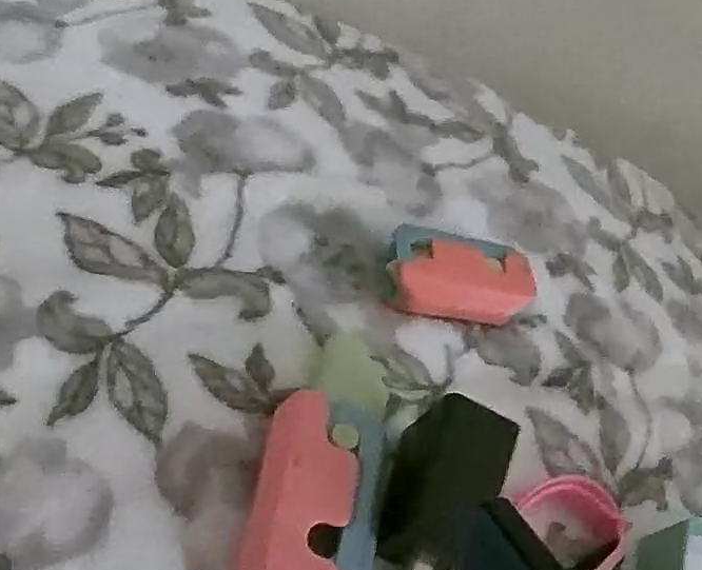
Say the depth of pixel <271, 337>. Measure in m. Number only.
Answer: 0.247
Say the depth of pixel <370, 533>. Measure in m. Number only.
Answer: 0.202
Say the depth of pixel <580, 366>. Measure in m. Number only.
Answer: 0.298
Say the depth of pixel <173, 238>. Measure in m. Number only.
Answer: 0.257
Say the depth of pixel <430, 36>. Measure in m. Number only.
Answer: 0.426
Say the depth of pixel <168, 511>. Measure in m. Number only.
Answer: 0.196
